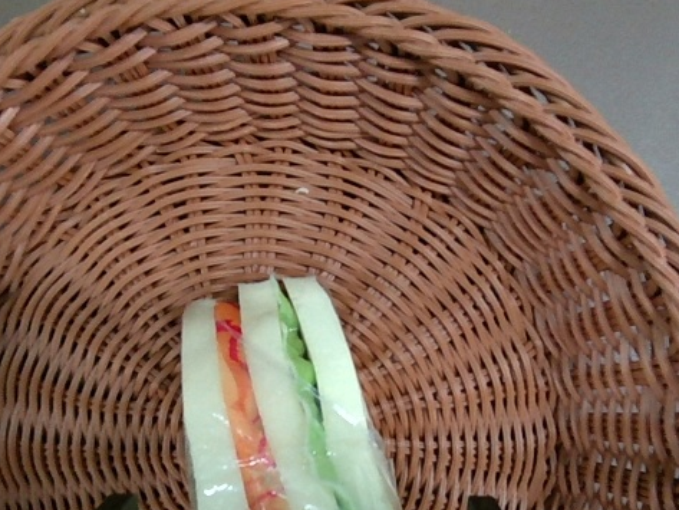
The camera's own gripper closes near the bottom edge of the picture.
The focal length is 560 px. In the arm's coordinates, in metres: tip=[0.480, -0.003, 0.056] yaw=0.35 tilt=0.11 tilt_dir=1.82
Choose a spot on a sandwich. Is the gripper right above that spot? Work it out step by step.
Sandwich: pixel (293, 466)
Going straight down, the gripper lands at: (307, 506)
Offset right in the picture ≈ -0.003 m
Offset up in the picture ≈ 0.016 m
Picture right, in the arm's axes = (cos(yaw), sin(yaw)) = (cos(0.35), sin(0.35)) = (0.939, 0.343)
Picture up, in the arm's axes = (-sin(yaw), cos(yaw)) = (-0.343, 0.939)
Move = offset right · picture right + offset up · picture up = -0.003 · (0.939, 0.343) + 0.016 · (-0.343, 0.939) = (-0.008, 0.014) m
Target = tip + move = (0.480, -0.003) + (-0.008, 0.014) = (0.472, 0.011) m
Distance to move = √((-0.008)² + 0.014²) = 0.016 m
Lined up (within 0.02 m)? 0.016 < 0.02, so yes
